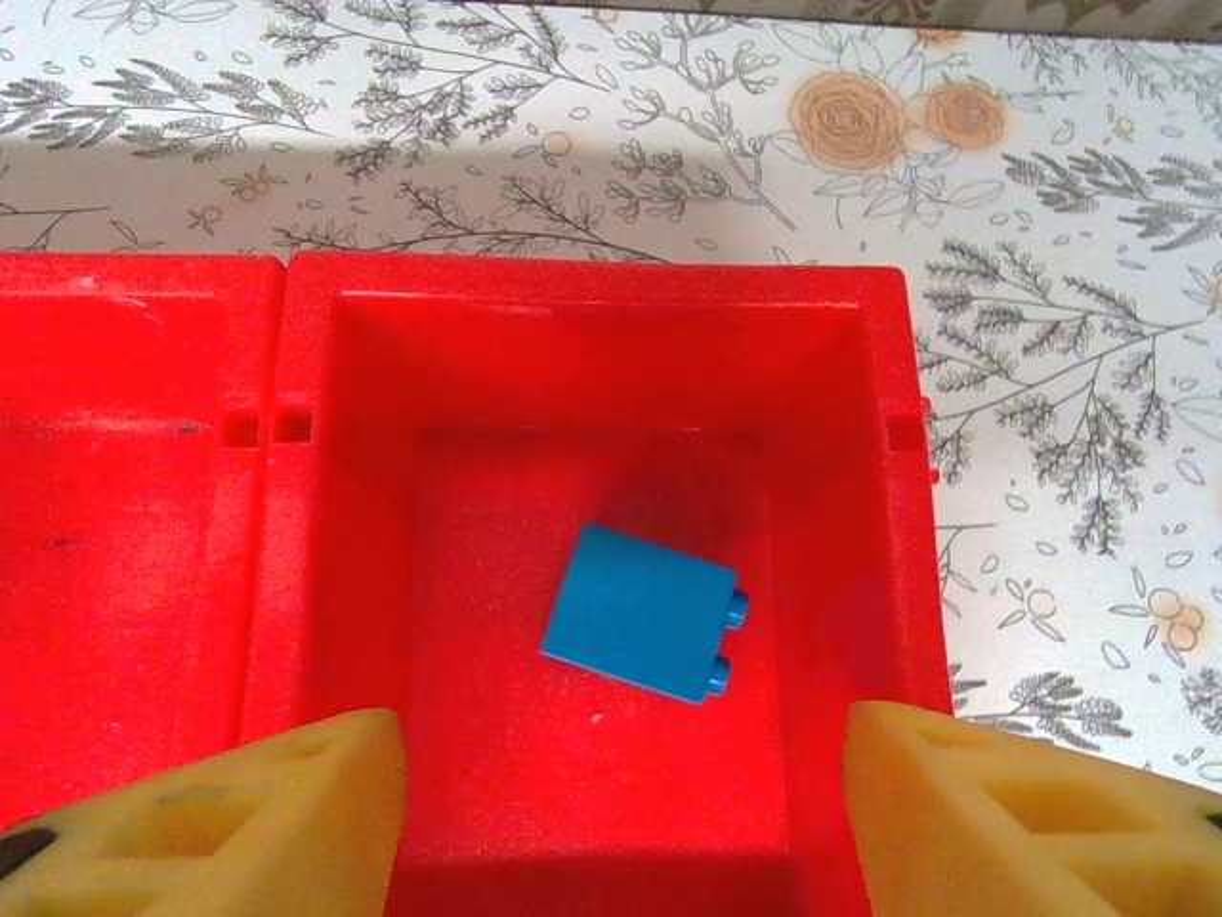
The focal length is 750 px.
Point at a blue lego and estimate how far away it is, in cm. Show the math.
Location: (642, 612)
Opposite edges: (562, 587), (720, 639)
Size in the image = sqrt((720 - 562)^2 + (639 - 587)^2) = 166 px
True size: about 3.8 cm
Depth = focal length * true size / size in the image = 750 * 3.8 / 166 = 17.2 cm
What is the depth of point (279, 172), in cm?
23.2
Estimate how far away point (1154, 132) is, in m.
0.256
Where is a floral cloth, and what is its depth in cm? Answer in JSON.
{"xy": [1037, 176], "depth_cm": 24.8}
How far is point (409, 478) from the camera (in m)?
0.196
